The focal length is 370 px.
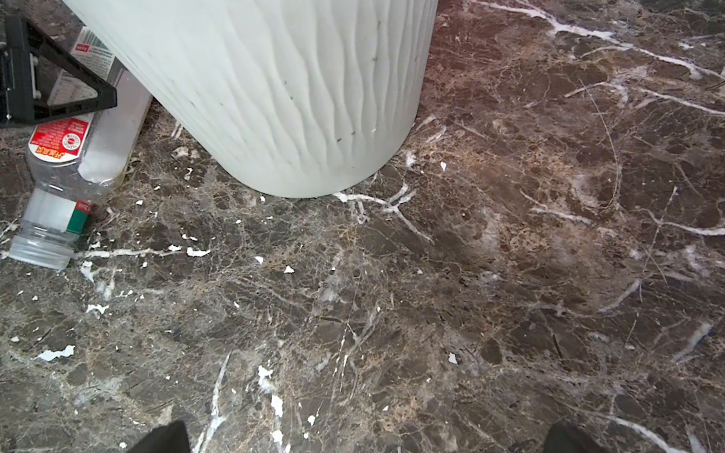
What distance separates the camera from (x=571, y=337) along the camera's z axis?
0.924ft

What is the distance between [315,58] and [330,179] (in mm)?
128

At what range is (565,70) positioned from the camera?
0.37m

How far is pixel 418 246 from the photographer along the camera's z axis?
0.32m

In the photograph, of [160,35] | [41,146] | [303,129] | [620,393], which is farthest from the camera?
[41,146]

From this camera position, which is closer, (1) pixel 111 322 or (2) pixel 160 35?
(2) pixel 160 35

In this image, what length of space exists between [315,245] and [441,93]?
0.613ft

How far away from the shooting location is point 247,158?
27.0 cm

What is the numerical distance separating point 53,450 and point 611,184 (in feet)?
1.62

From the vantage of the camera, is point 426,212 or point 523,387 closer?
point 523,387

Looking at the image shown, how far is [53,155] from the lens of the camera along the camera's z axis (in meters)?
0.29

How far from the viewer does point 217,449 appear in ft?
0.90

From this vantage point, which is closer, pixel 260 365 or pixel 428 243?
pixel 260 365

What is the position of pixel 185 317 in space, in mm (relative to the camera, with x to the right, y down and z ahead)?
(-148, 72, 309)

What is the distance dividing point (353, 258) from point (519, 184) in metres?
0.16

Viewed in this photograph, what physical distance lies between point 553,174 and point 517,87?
3.63 inches

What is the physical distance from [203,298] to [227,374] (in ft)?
0.21

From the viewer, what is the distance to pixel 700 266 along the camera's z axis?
0.958 ft

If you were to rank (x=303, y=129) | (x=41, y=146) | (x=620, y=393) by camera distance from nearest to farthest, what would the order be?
(x=303, y=129), (x=620, y=393), (x=41, y=146)

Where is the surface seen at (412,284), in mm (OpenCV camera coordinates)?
(41, 45, 305)

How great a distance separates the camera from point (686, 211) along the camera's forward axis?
0.31 meters

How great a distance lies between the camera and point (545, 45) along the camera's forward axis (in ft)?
1.24

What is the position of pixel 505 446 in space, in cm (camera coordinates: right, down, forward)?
(10.1, 14.6, 26.0)
